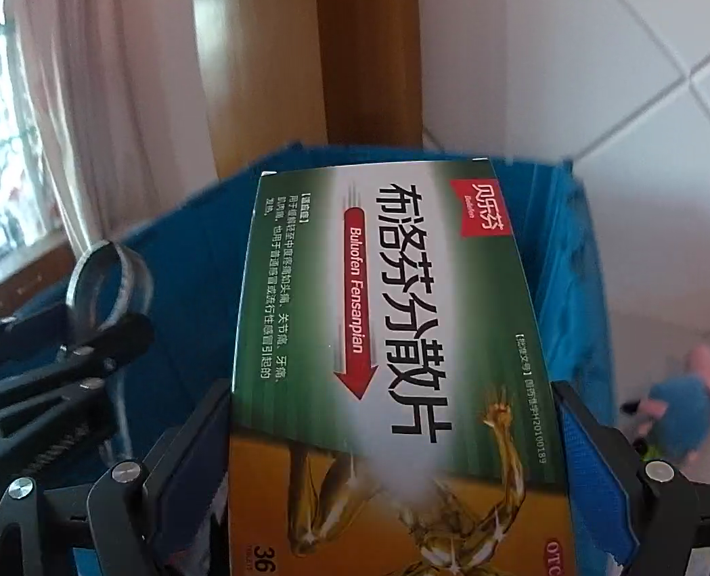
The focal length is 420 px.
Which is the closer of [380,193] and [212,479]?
[212,479]

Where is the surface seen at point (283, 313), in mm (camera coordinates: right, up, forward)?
(-20, -7, 115)

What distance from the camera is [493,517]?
0.084 meters

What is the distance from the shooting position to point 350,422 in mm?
99

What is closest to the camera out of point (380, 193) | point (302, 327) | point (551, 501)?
point (551, 501)

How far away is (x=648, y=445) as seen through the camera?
392 millimetres

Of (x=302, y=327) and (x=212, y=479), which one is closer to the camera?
(x=212, y=479)

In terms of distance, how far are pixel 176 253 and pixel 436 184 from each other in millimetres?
334

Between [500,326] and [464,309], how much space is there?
1.1 centimetres

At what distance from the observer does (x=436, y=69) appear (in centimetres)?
62.0

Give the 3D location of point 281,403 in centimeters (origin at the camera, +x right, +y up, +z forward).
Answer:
(-1.9, -3.0, 10.2)

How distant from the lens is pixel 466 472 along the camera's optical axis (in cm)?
9.1

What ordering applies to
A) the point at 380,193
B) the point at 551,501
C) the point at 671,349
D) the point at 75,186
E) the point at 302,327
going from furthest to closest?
the point at 75,186 > the point at 671,349 > the point at 380,193 > the point at 302,327 > the point at 551,501

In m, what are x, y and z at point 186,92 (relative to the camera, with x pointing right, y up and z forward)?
(-0.475, 0.526, 0.987)

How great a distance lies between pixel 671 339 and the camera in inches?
22.50

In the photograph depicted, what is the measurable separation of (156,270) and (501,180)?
430mm

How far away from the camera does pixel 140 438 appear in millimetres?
353

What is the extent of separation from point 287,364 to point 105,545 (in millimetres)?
66

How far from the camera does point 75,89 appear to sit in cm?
86.0

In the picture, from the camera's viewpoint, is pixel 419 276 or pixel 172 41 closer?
pixel 419 276

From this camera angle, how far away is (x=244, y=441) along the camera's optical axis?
9.7 cm

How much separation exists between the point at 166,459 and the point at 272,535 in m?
0.030
